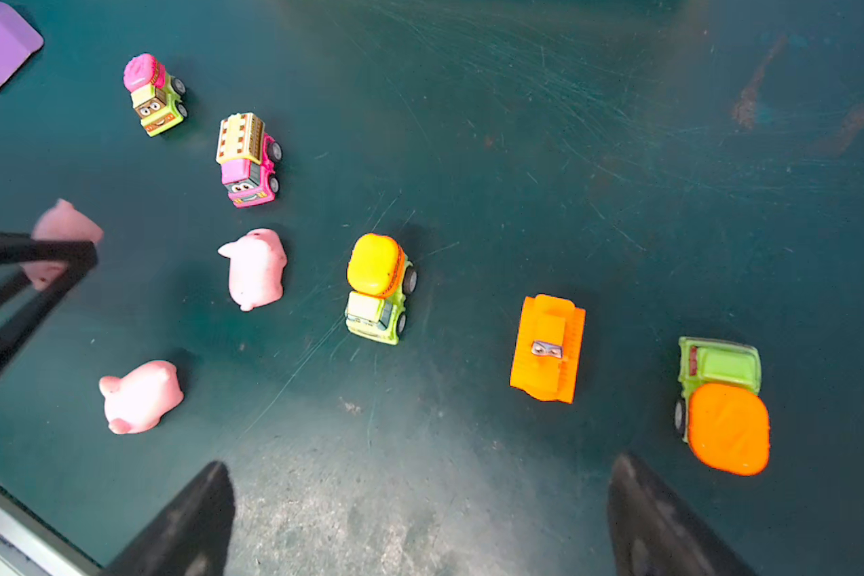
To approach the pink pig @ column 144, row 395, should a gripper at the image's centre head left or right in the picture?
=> left
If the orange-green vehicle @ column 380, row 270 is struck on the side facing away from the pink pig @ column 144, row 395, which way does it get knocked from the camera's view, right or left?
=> left
